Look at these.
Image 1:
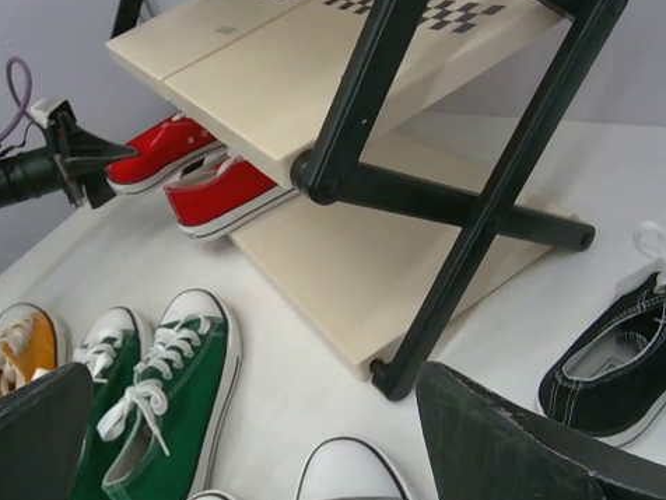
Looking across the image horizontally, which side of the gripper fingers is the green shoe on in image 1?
Left.
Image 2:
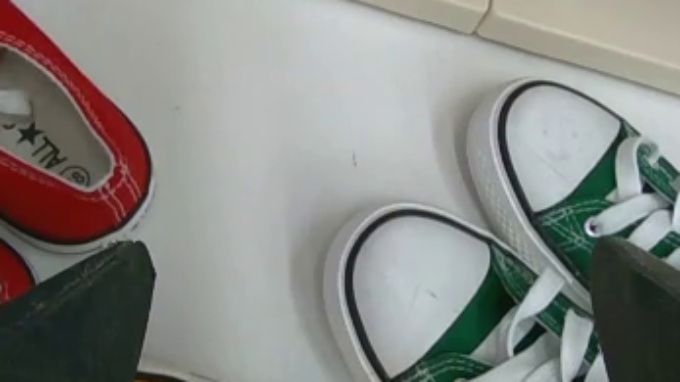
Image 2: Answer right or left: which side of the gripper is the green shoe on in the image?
Right.
